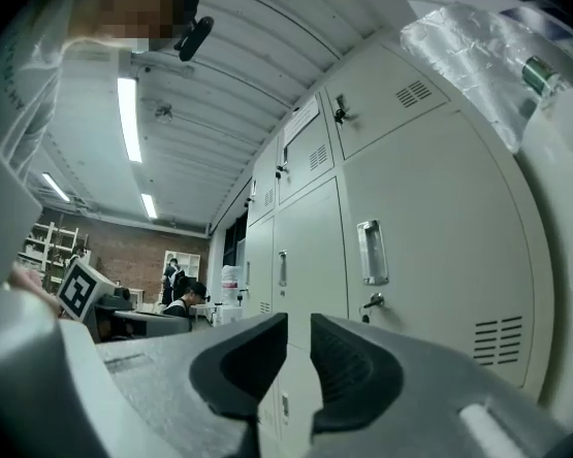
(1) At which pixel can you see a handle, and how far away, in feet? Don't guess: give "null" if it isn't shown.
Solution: (373, 253), 0.8 feet
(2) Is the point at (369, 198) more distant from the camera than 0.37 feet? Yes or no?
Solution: yes
